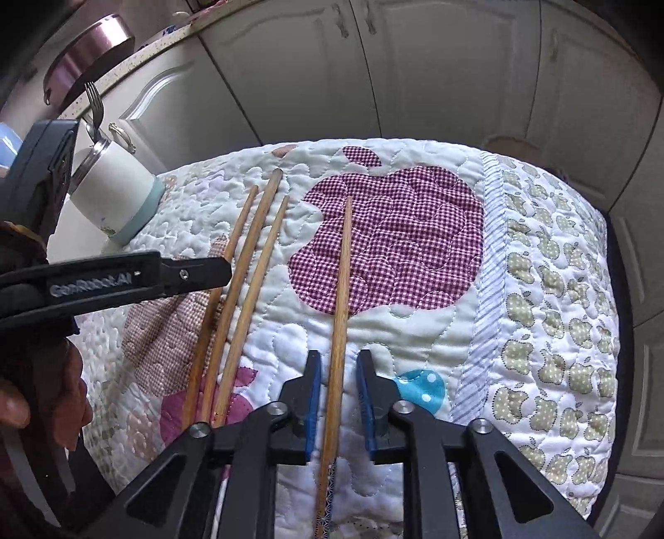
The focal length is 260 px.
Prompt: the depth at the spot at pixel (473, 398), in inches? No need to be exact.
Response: 4 inches.

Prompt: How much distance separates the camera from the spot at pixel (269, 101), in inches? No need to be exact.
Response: 25 inches.

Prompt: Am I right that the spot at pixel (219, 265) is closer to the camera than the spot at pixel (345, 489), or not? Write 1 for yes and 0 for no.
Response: 0

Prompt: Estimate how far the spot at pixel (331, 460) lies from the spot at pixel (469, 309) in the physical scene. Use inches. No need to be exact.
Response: 4 inches.

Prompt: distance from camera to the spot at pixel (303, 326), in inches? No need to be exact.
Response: 6 inches.

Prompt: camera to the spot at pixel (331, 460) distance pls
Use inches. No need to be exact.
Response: 4 inches.

